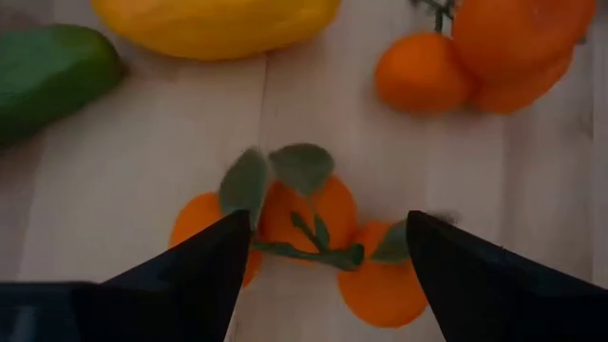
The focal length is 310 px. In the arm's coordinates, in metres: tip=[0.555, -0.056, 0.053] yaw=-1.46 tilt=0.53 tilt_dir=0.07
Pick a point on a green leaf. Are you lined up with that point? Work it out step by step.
Green leaf: pixel (302, 164)
Going straight down, the gripper lands at: (330, 227)
Error right in the picture ~ -0.011 m
Error up in the picture ~ 0.027 m
Picture right, in the arm's axes = (cos(yaw), sin(yaw)) = (cos(-1.46), sin(-1.46)) = (0.111, -0.994)
Picture up, in the arm's axes = (-sin(yaw), cos(yaw)) = (0.994, 0.111)
Move = error right * picture right + error up * picture up = -0.011 * (0.111, -0.994) + 0.027 * (0.994, 0.111) = (0.026, 0.014) m
Target = tip + move = (0.555, -0.056) + (0.026, 0.014) = (0.581, -0.042) m
Length of the move = sqrt(0.026**2 + 0.014**2) = 0.030 m
Lined up (within 0.02 m)? 0.030 >= 0.02, so no
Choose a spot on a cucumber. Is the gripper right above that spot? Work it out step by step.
Cucumber: pixel (60, 60)
Going straight down, the gripper lands at: (330, 227)
Error right in the picture ~ -0.119 m
Error up in the picture ~ 0.074 m
Picture right, in the arm's axes = (cos(yaw), sin(yaw)) = (cos(-1.46), sin(-1.46)) = (0.111, -0.994)
Picture up, in the arm's axes = (-sin(yaw), cos(yaw)) = (0.994, 0.111)
Move = error right * picture right + error up * picture up = -0.119 * (0.111, -0.994) + 0.074 * (0.994, 0.111) = (0.060, 0.127) m
Target = tip + move = (0.555, -0.056) + (0.060, 0.127) = (0.615, 0.071) m
Length of the move = sqrt(0.060**2 + 0.127**2) = 0.140 m
Lined up (within 0.02 m)? 0.140 >= 0.02, so no
